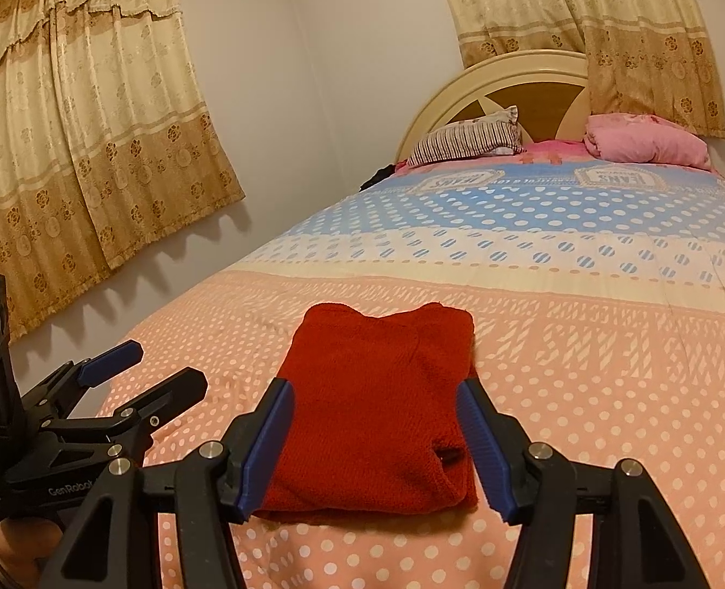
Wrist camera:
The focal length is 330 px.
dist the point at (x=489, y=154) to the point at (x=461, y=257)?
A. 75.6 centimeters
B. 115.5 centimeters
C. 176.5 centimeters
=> B.
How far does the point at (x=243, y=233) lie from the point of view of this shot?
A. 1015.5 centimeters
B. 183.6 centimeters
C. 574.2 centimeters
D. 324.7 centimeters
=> B.
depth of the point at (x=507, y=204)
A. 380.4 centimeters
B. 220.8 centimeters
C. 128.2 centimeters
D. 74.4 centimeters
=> D.
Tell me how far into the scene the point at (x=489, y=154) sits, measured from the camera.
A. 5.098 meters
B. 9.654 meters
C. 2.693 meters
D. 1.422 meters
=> D.
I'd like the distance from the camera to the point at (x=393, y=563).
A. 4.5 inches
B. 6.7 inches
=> B.
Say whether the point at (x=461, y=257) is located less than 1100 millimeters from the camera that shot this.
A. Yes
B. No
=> A.
